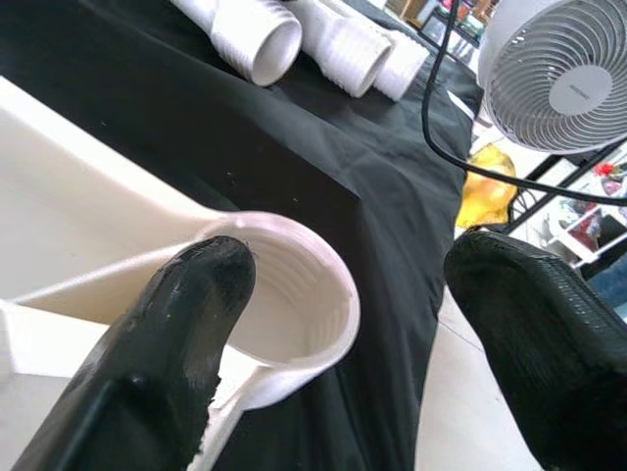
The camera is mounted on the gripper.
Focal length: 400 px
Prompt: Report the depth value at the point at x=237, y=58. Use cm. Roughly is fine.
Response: Roughly 25 centimetres from the viewpoint.

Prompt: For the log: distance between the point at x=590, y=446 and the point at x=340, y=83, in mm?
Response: Around 317 millimetres.

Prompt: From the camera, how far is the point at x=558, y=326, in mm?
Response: I'd estimate 62 millimetres.

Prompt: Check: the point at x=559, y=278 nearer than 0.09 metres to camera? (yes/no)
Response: Yes.

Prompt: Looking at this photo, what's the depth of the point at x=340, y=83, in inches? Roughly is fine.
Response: Maybe 13 inches.

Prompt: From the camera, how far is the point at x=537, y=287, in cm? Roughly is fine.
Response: The camera is 7 centimetres from the point at x=537, y=287.

